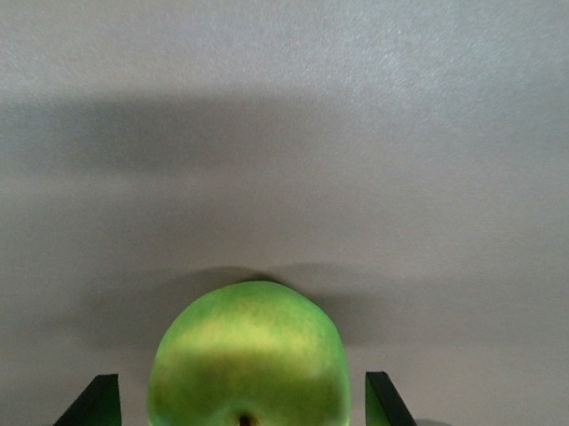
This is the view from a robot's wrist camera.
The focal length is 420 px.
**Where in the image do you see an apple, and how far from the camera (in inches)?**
[247, 395], 5.3 inches

